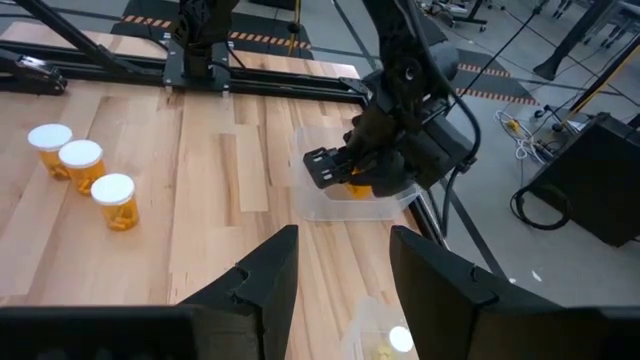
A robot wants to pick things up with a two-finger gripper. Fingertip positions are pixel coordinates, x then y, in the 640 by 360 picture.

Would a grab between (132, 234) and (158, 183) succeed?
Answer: No

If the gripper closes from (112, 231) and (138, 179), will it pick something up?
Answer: Yes

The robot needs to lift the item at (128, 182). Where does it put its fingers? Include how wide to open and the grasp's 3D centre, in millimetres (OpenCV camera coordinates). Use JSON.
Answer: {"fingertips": [[87, 211], [145, 195]], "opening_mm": 65, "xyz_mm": [-252, 27, 405]}

